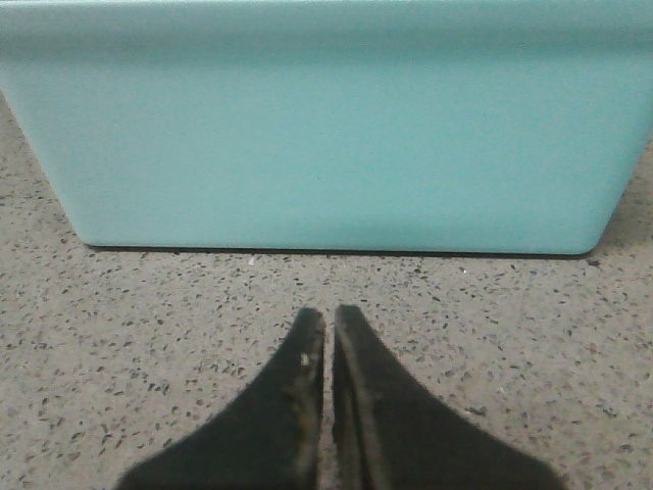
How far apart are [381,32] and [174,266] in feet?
0.413

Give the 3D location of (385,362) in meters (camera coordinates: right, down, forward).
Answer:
(0.010, 0.023, 0.085)

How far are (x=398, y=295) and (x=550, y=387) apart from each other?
0.198ft

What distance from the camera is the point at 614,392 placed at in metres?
0.159

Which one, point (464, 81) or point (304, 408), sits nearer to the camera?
point (304, 408)

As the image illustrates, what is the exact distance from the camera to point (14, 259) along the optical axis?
0.726 ft

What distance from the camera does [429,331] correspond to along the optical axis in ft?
0.594

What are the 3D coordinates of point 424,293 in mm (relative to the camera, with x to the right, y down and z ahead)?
(38, 27, 196)

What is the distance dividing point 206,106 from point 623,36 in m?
0.132

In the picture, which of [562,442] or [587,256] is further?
[587,256]

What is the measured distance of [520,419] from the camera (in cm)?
15.3

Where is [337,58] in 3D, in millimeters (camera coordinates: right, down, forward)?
(3, -52, 159)

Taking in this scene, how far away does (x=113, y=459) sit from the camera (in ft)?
0.479

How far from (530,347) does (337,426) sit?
0.325 ft

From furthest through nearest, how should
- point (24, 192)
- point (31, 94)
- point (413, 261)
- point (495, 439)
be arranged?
point (24, 192)
point (413, 261)
point (31, 94)
point (495, 439)

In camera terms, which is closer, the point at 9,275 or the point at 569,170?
the point at 569,170

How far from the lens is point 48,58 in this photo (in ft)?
0.544

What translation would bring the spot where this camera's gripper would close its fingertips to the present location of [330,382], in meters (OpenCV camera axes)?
(0.001, -0.001, -0.013)

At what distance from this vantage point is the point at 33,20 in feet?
0.519

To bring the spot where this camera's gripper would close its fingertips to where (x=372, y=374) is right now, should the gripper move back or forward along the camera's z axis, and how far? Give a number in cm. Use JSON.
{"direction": "back", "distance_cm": 3.6}

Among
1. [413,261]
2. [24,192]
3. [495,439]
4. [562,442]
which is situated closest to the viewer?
[495,439]

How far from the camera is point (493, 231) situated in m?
0.200

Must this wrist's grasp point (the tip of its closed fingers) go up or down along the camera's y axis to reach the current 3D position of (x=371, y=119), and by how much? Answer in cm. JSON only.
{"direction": "up", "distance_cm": 6.9}

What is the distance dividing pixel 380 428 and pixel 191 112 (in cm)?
13.9

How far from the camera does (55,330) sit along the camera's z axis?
18.7 centimetres

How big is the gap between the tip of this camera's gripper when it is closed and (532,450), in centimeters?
7.3
